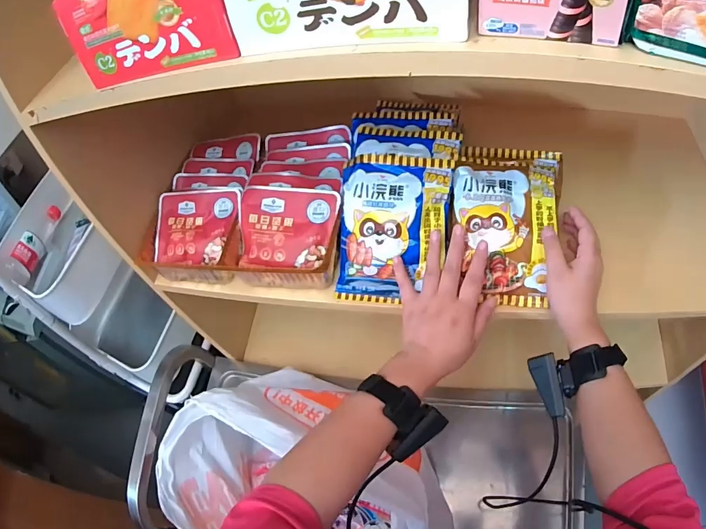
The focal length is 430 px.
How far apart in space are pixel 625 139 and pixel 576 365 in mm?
405

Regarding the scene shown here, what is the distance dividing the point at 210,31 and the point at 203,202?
0.35 metres

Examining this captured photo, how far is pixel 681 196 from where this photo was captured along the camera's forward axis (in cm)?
48.0

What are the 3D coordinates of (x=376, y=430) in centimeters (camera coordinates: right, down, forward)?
(1.7, 15.3, 37.8)

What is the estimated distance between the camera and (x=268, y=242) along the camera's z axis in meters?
0.52

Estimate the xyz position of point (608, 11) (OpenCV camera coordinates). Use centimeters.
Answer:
(13.5, -14.0, 17.6)

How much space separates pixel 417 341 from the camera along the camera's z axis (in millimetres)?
437

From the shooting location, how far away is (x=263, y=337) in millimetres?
850

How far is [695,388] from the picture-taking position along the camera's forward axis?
2.425 ft

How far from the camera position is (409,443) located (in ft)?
1.34

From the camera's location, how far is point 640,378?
0.66 m

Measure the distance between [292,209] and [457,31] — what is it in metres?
0.35

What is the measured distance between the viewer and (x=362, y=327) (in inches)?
30.16

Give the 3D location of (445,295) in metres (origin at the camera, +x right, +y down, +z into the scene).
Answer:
(0.095, 0.032, 0.437)

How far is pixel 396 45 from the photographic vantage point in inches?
9.01
